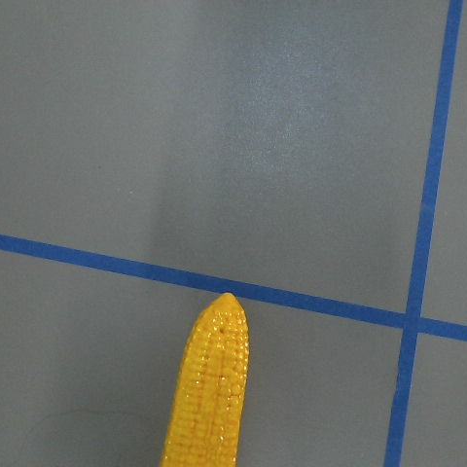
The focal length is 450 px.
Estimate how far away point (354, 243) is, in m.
0.30
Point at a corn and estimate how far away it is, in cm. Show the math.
Pixel: (202, 432)
Edge pixels: (179, 377), (244, 386)
Apparent size = sqrt((244 - 179)^2 + (386 - 377)^2) = 66 px
Physical size: about 3.7 cm
Distance from the camera = focal length * physical size / apparent size = 450 * 3.7 / 66 = 25.2 cm
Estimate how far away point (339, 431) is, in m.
0.28
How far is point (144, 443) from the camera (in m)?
0.28
